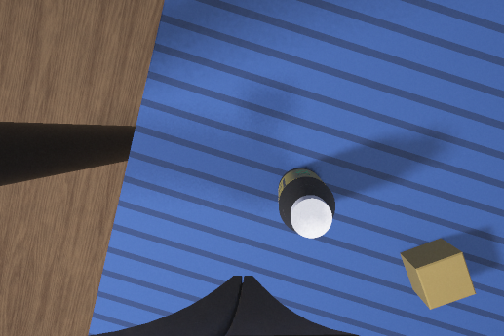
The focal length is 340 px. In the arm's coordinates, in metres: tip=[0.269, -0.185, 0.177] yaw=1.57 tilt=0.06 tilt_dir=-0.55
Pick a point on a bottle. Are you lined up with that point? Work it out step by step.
Bottle: at (308, 206)
Spot straight below the gripper: (264, 190)
Error right in the picture ≈ 0.036 m
Error up in the picture ≈ 0.010 m (measured in the arm's xy plane; from this camera angle, the point appears below the landing spot)
Picture right, in the arm's axes = (cos(yaw), sin(yaw)) = (cos(1.57), sin(1.57)) = (0.001, 1.000)
Picture up, in the arm's axes = (-sin(yaw), cos(yaw)) = (-1.000, 0.001)
Move = error right × picture right + error up × picture up = 0.036 × (0.001, 1.000) + 0.010 × (-1.000, 0.001) = (-0.010, 0.036) m
New position = tip + move = (0.269, -0.185) + (-0.010, 0.036) = (0.259, -0.149) m
Distance to move = √((-0.010)² + 0.036²) = 0.037 m
Lined up (within 0.02 m)? 0.037 ≥ 0.02, so no
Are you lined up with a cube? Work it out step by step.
Cube: at (437, 272)
Spot straight below the gripper: (264, 190)
Error right in the picture ≈ 0.172 m
Error up in the picture ≈ -0.076 m
Picture right, in the arm's axes = (cos(yaw), sin(yaw)) = (cos(1.57), sin(1.57)) = (0.001, 1.000)
Picture up, in the arm's axes = (-sin(yaw), cos(yaw)) = (-1.000, 0.001)
Move = error right × picture right + error up × picture up = 0.172 × (0.001, 1.000) + (-0.076) × (-1.000, 0.001) = (0.076, 0.172) m
New position = tip + move = (0.269, -0.185) + (0.076, 0.172) = (0.345, -0.013) m
Distance to move = √(0.076² + 0.172²) = 0.188 m
Lined up (within 0.02 m)? 0.188 ≥ 0.02, so no
